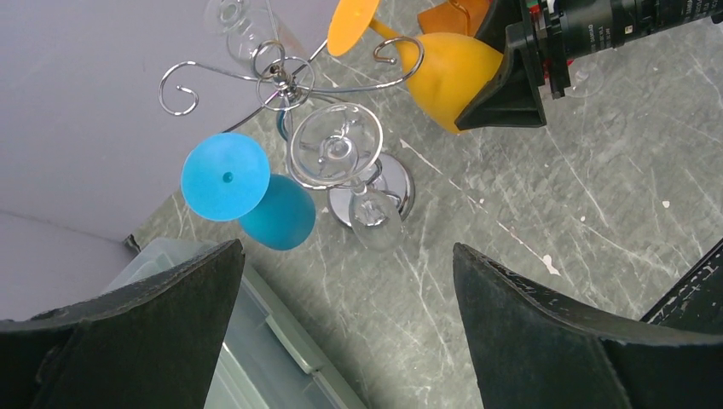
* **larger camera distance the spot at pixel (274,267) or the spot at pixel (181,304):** spot at pixel (274,267)
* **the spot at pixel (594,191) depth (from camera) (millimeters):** 535
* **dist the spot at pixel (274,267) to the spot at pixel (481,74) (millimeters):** 461
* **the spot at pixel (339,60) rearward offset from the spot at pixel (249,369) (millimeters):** 345
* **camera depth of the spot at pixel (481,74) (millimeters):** 322
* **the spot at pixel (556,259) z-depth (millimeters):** 523
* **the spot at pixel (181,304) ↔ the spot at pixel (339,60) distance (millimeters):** 708
